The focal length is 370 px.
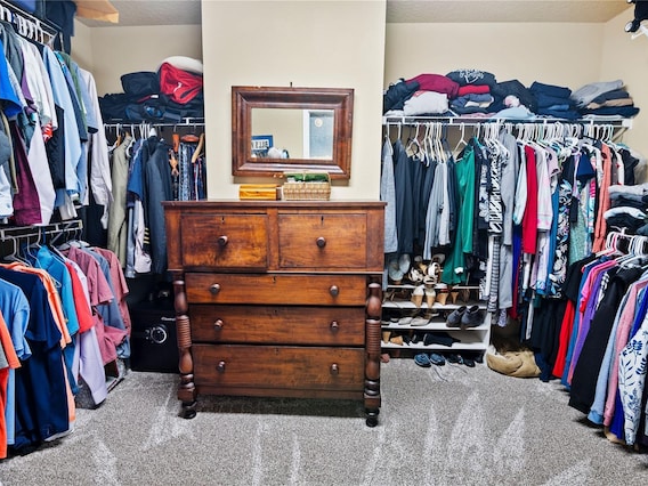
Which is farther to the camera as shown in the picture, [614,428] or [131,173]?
[131,173]

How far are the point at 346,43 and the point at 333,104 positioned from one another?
13.3 inches

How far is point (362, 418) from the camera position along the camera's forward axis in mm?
1836

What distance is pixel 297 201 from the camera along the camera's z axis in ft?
5.43

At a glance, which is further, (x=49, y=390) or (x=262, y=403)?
(x=262, y=403)

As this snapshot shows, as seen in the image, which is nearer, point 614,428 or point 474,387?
point 614,428

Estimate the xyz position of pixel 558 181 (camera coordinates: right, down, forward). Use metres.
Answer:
(1.39, -0.36, 2.17)

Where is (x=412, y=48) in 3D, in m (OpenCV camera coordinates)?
(0.62, -1.37, 2.58)

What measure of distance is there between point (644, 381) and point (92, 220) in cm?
297

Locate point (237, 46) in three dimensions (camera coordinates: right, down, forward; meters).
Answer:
(-0.48, -1.09, 2.03)

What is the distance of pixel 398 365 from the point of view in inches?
95.1

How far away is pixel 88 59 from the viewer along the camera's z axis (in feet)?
8.68

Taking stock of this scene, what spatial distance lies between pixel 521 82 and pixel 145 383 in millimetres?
3191

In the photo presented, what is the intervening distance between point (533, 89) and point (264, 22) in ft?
5.87

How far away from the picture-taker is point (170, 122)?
7.72 feet

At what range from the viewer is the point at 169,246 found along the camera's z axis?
5.54 feet

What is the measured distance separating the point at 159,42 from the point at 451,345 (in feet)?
9.65

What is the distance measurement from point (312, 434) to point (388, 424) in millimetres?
377

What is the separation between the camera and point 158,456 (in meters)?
1.56

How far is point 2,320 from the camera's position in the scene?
143cm

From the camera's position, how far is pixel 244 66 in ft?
6.72
